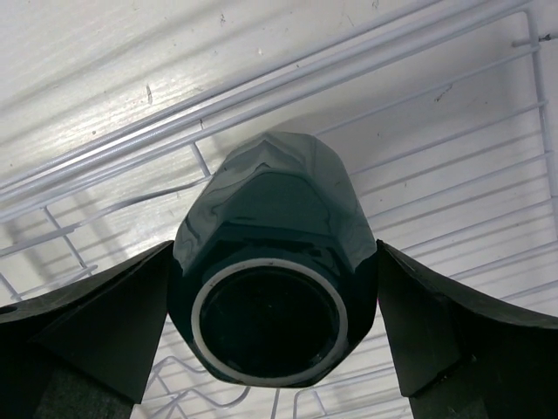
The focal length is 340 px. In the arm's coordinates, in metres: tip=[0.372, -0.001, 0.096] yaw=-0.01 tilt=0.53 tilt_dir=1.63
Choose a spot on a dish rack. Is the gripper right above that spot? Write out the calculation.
Dish rack: at (446, 150)
Going straight down, the gripper lands at: (273, 250)
Error right in the picture ≈ 0.103 m
Error up in the picture ≈ 0.028 m
Picture right, in the arm's axes = (cos(yaw), sin(yaw)) = (cos(-0.01), sin(-0.01)) = (1.000, -0.010)
Picture up, in the arm's axes = (-sin(yaw), cos(yaw)) = (0.010, 1.000)
Move = error right × picture right + error up × picture up = 0.103 × (1.000, -0.010) + 0.028 × (0.010, 1.000) = (0.103, 0.027) m
Goal = tip + move = (0.372, -0.001) + (0.103, 0.027) = (0.475, 0.026) m
Distance to move = √(0.103² + 0.027²) = 0.106 m
Lined up (within 0.02 m)? 0.106 ≥ 0.02, so no
